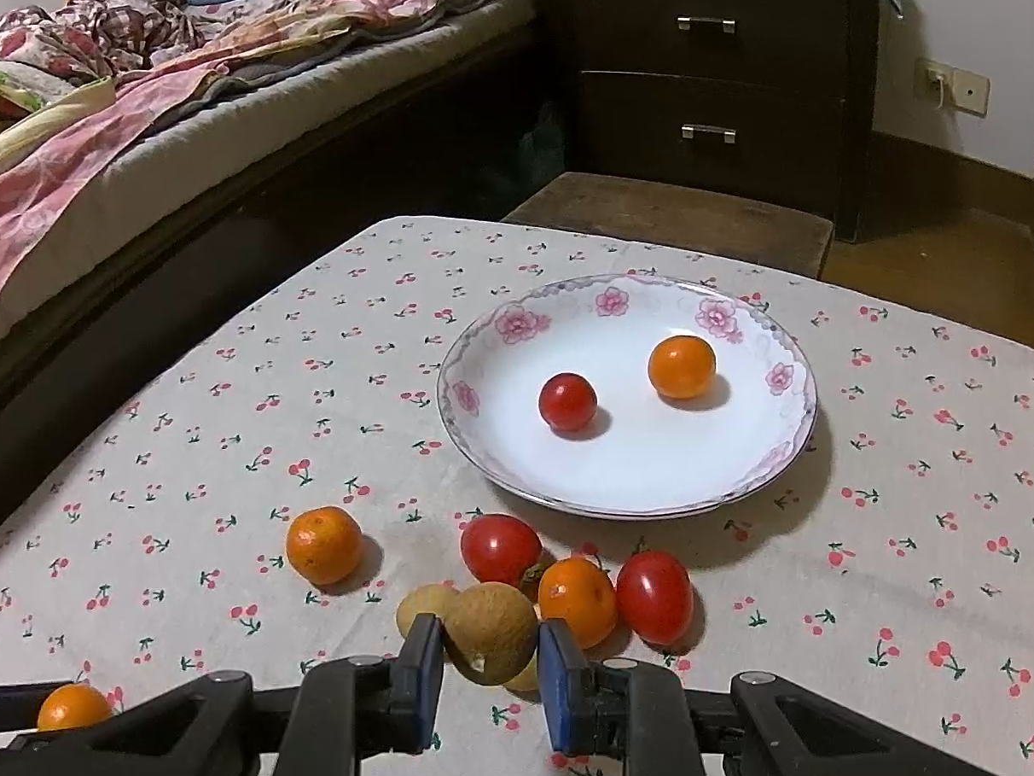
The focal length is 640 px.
In an unaltered print of this photo, which half, right or left, should you tell a friend to check for the part of the cherry-print cloth located at x=923, y=570?
(A) left (B) right
(B) right
If this photo were rotated 90 degrees counterclockwise, would the small orange located at x=326, y=536 be below or above the tomato located at x=653, y=582?
(A) above (B) below
(B) below
